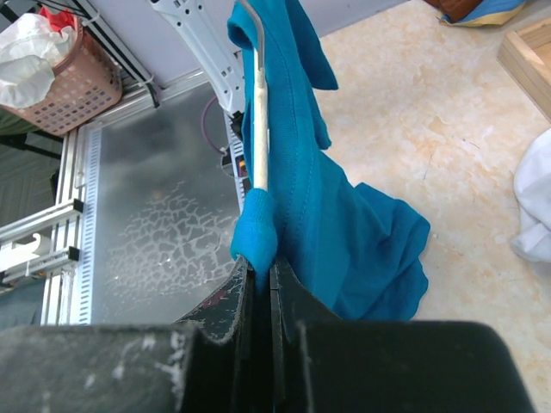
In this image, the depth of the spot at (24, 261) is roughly 751 mm.
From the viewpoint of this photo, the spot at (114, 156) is 819 mm away.
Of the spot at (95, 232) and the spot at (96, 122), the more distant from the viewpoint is the spot at (96, 122).
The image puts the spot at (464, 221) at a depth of 510 mm.
